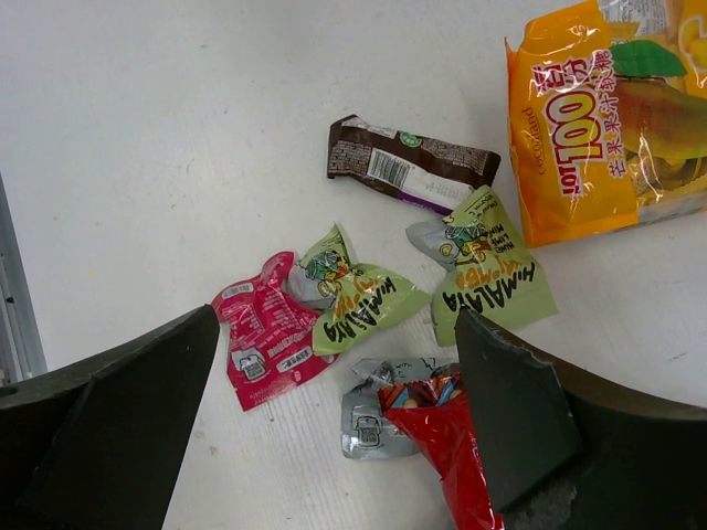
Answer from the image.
Measured at the fingertips, my distance to the brown bar is nineteen centimetres.
Between the pink sachet at (x=265, y=331) and the red chip bag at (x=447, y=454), the end effector is closest to the red chip bag.
Distance from the claw tips to the orange pouch is estimated at twenty centimetres.
The side of the gripper that the silver sachet at (x=370, y=414) is on is the right.
The silver sachet at (x=370, y=414) appears at a camera distance of thirty centimetres.
